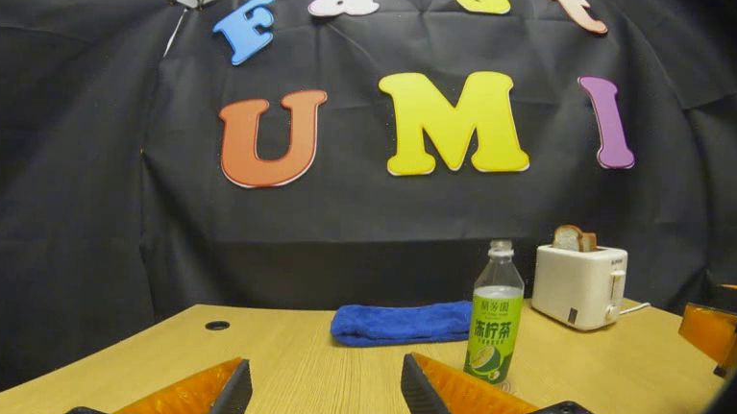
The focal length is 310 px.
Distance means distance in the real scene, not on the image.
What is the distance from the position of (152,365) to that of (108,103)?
85.6 cm

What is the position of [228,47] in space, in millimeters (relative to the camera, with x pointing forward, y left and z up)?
(838, 445, 637)

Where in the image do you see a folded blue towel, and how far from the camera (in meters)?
(401, 322), 0.527 meters

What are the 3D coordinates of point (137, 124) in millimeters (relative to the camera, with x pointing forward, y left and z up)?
(739, 708, 325)

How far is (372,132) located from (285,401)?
2.131ft

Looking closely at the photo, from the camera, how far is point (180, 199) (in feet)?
2.43

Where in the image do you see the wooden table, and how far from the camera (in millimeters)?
[305, 365], 393 millimeters

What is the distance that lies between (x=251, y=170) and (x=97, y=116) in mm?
540

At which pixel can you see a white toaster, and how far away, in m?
(577, 285), 0.437 m

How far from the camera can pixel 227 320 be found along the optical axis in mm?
582

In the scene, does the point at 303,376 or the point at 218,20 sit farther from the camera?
the point at 218,20

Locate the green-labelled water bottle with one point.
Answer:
(495,328)

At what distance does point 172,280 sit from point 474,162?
887 mm

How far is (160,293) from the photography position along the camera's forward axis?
0.72 meters

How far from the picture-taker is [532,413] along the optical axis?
66 millimetres

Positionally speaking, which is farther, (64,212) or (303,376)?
(64,212)

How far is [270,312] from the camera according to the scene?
654mm

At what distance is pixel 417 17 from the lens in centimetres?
75.2

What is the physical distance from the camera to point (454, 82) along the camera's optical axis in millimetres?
707

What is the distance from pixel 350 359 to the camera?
41.7 cm

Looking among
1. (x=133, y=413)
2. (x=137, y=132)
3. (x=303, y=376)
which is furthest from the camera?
(x=137, y=132)
